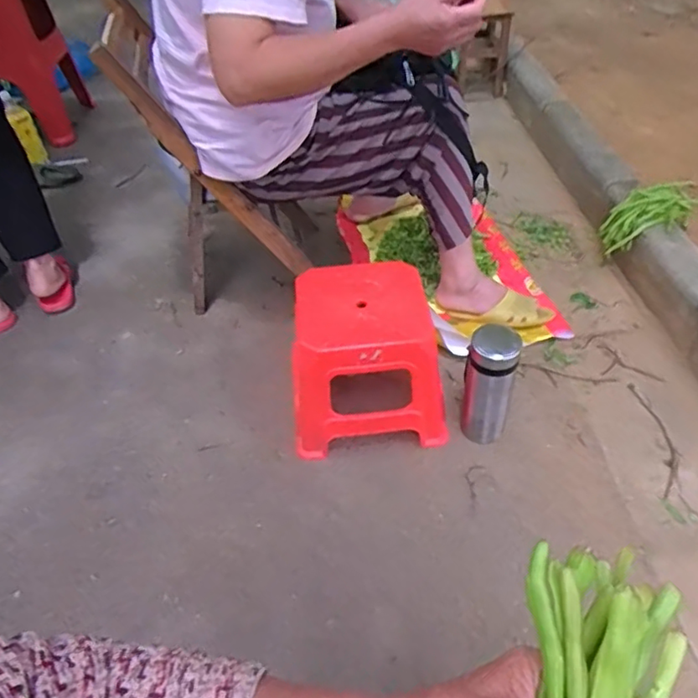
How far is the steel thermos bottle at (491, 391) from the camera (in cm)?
104.4
